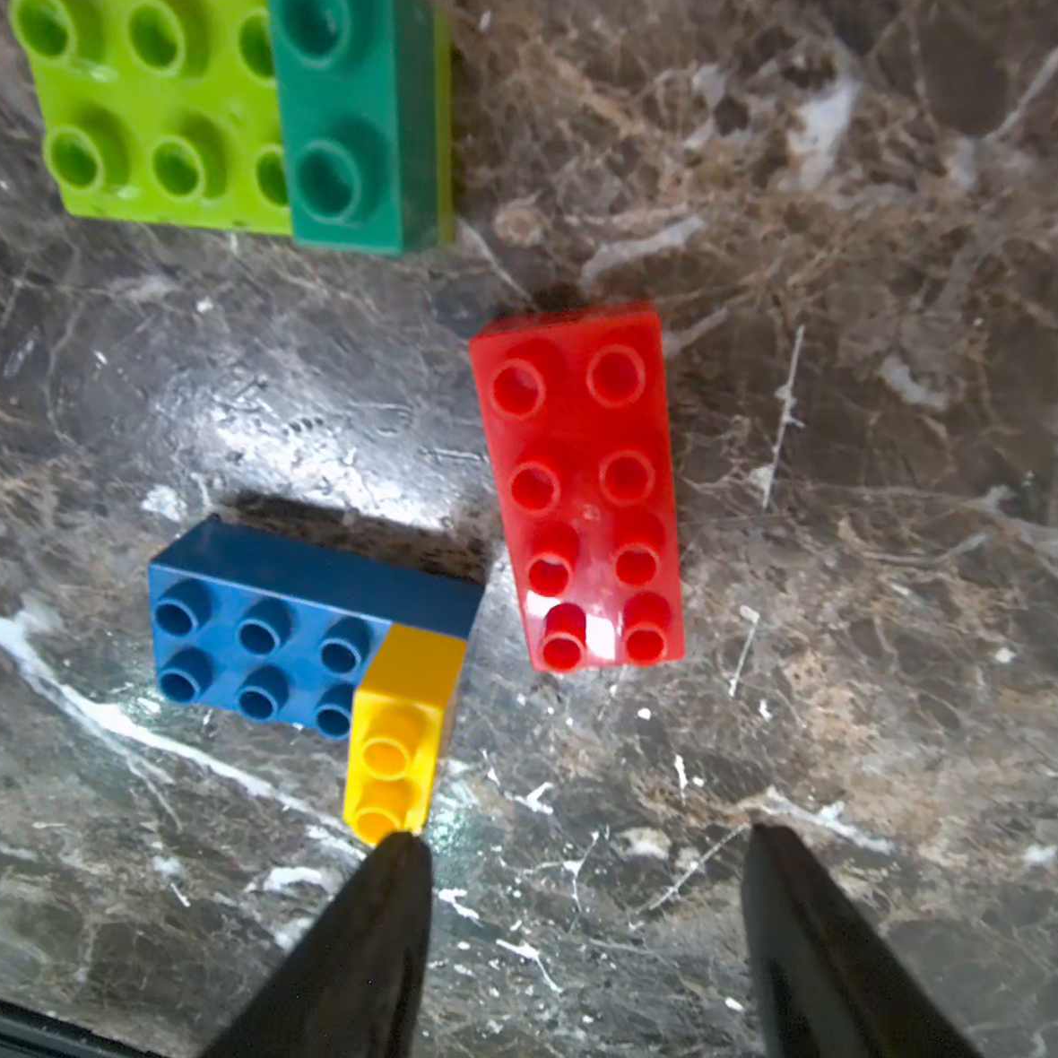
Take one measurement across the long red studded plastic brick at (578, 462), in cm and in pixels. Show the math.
Real size: about 6.3 cm
Edges: (562, 315), (601, 666)
Apparent size = sqrt((601 - 562)^2 + (666 - 315)^2) = 353 px
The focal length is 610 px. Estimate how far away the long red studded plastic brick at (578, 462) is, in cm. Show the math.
Distance from the camera = focal length * real size / apparent size = 610 * 6.3 / 353 = 10.9 cm
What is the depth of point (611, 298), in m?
0.114
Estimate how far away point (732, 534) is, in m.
0.133
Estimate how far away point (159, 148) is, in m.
0.096
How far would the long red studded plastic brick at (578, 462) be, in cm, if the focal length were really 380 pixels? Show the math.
Distance from the camera = focal length * real size / apparent size = 380 * 6.3 / 353 = 6.8 cm
